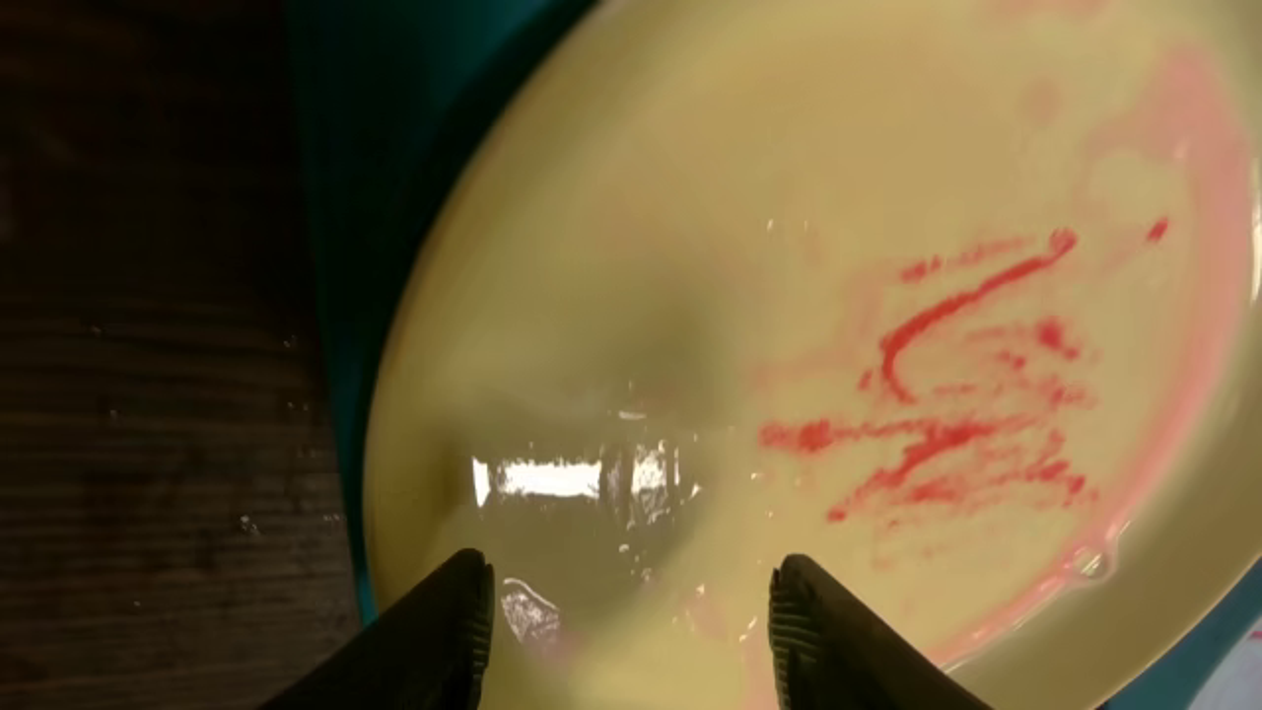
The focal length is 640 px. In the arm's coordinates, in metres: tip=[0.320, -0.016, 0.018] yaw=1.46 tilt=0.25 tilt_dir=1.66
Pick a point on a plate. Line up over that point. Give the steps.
Plate: at (831, 296)
Going straight down, the gripper lands at: (600, 502)
Gap right in the picture ≈ 0.041 m
Gap up in the picture ≈ 0.036 m
Picture right, in the arm's axes = (cos(yaw), sin(yaw)) = (cos(1.46), sin(1.46)) = (0.111, 0.994)
Picture up, in the arm's axes = (-sin(yaw), cos(yaw)) = (-0.994, 0.111)
Move = gap right × picture right + gap up × picture up = 0.041 × (0.111, 0.994) + 0.036 × (-0.994, 0.111) = (-0.031, 0.045) m
Target = tip + move = (0.320, -0.016) + (-0.031, 0.045) = (0.289, 0.029) m
Length of the move = √((-0.031)² + 0.045²) = 0.055 m
Lined up to begin with (within 0.02 m)? 0.055 ≥ 0.02, so no
